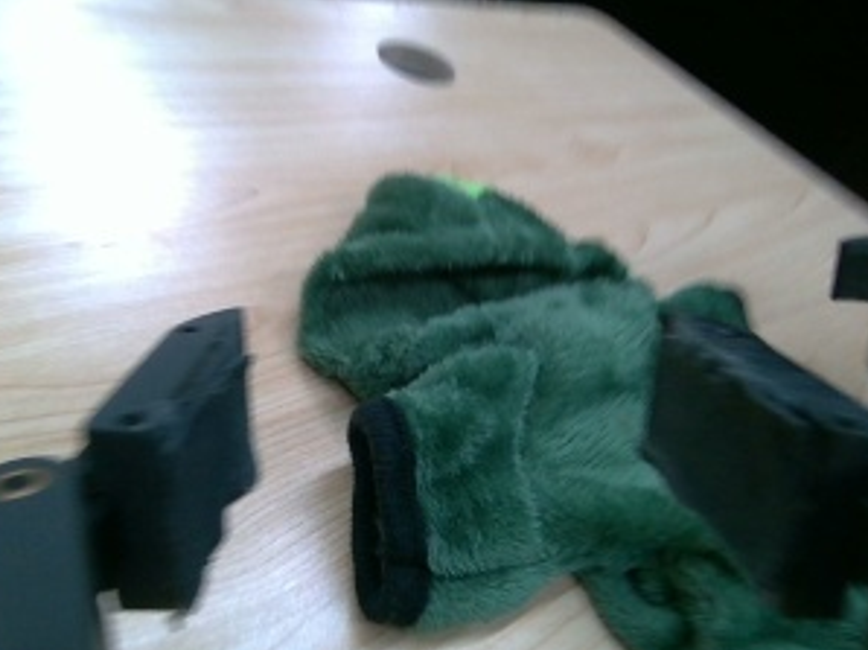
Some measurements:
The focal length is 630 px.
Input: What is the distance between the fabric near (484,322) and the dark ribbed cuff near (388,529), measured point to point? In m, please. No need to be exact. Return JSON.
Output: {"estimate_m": 0.07}
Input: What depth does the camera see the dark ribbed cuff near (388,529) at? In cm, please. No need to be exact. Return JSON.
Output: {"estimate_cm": 15}
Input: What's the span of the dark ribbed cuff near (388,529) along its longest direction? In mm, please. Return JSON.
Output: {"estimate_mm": 54}
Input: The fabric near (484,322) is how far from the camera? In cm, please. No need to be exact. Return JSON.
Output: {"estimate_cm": 19}
